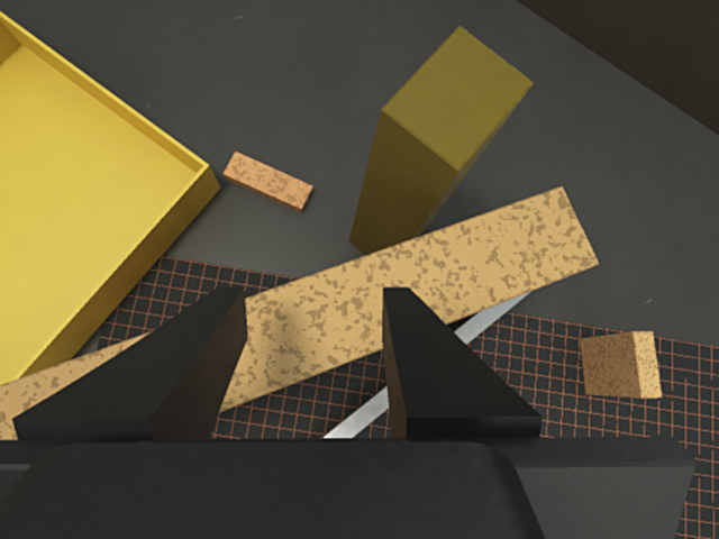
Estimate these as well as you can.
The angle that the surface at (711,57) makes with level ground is 90 degrees.
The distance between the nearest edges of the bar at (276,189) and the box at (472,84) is 39 mm.
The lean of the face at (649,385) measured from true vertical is 90 degrees.
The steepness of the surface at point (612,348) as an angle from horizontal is 90 degrees.
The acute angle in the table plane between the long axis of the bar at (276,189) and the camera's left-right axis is 24 degrees.
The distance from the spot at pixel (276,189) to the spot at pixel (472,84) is 193 mm.
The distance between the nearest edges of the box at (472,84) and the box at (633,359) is 134 mm.
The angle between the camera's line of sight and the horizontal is 77 degrees.
